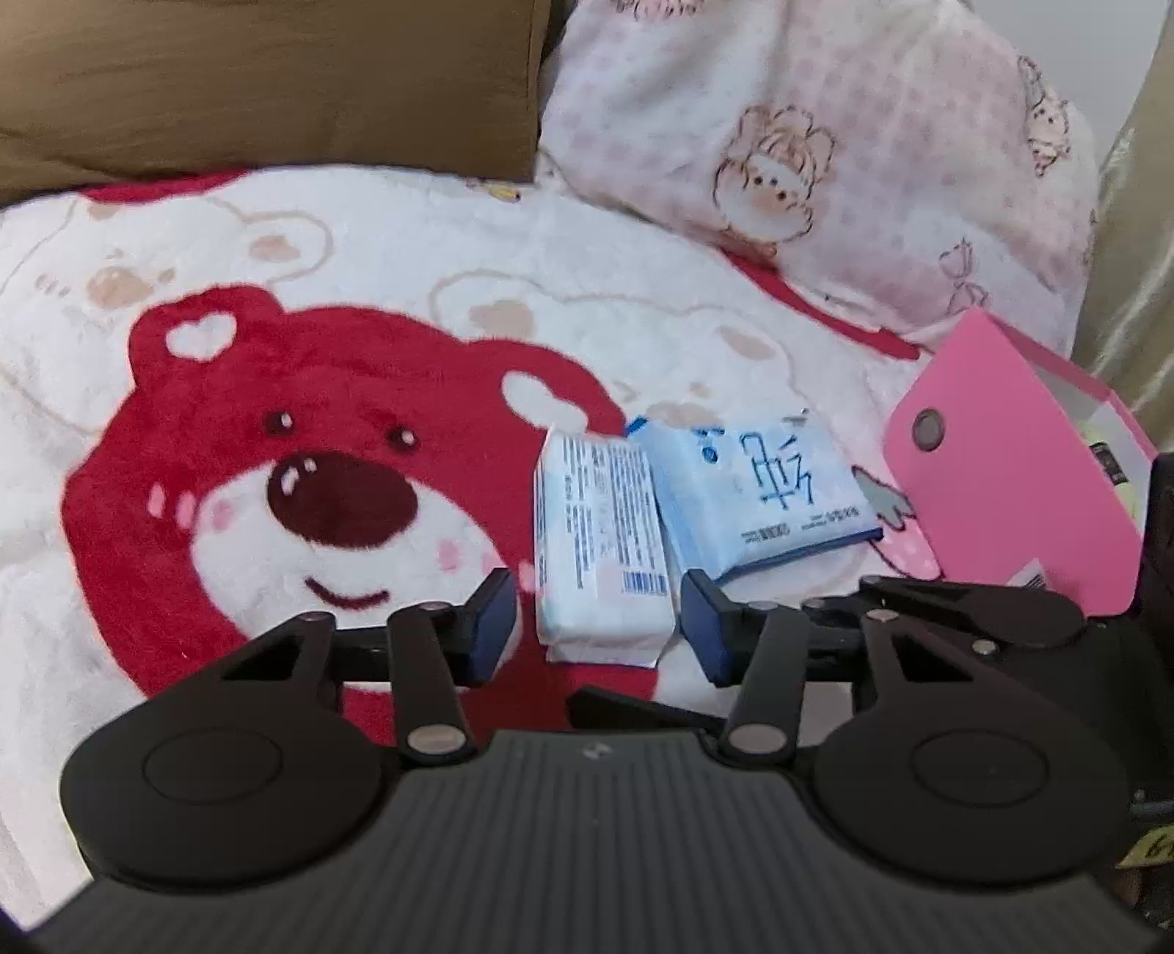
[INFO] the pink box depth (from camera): 22 cm.
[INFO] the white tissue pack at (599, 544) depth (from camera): 18 cm.
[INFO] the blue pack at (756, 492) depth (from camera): 23 cm.
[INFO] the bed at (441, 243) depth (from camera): 29 cm.
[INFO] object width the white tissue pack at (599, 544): 4 cm.
